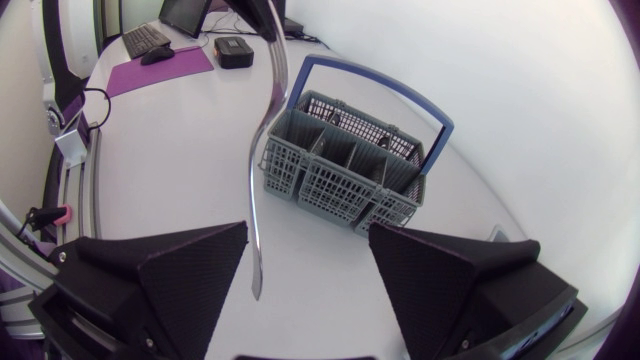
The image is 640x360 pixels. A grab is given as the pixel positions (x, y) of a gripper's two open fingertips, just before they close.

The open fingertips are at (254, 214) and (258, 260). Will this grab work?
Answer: No

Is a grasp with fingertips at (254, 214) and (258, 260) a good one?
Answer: No

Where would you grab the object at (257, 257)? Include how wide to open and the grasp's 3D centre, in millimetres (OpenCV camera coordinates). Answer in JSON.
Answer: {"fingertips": [[242, 215], [264, 226]], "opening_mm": 37, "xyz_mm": [-84, 77, 320]}

